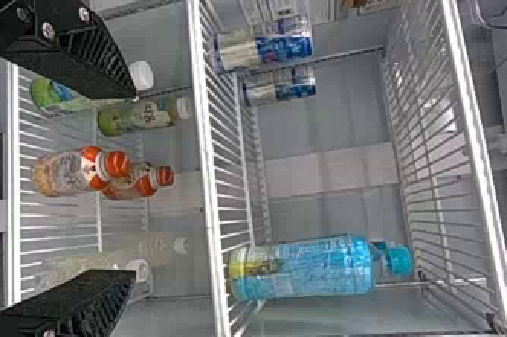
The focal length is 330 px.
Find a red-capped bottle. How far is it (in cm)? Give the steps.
Pixel: (150, 179)
Opposite edges: (135, 165), (140, 197)
Apparent size = √((140 − 135)² + (197 − 165)²) = 32 px
Physical size ≈ 5.8 cm
Depth = focal length × physical size ÷ apparent size = 330 × 5.8 ÷ 32 = 59.8 cm
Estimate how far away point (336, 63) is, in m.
0.71
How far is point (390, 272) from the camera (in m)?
0.38
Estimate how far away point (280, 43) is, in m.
0.41
